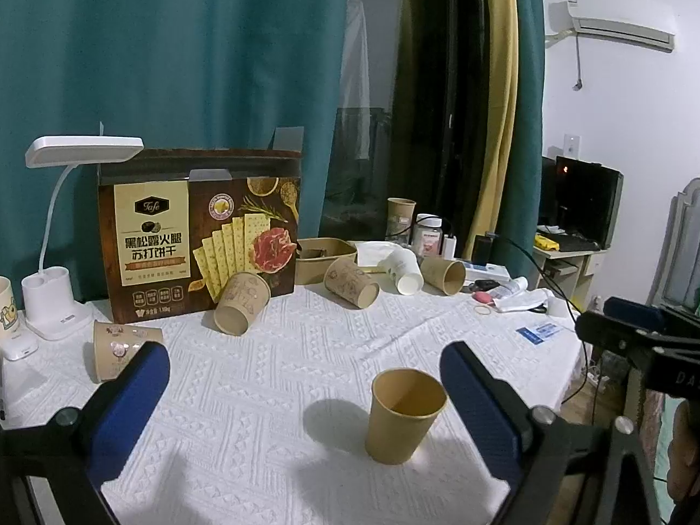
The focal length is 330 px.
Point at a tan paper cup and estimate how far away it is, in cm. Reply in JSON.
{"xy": [245, 296], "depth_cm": 48.3}
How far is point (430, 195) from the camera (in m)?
1.32
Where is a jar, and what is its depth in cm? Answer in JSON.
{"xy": [429, 225], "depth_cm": 79.7}
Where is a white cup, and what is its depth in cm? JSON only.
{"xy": [402, 264], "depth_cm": 65.7}
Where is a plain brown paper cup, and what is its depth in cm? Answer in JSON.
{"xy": [408, 401], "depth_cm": 30.1}
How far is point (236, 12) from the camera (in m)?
0.52
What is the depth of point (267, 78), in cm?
58.7
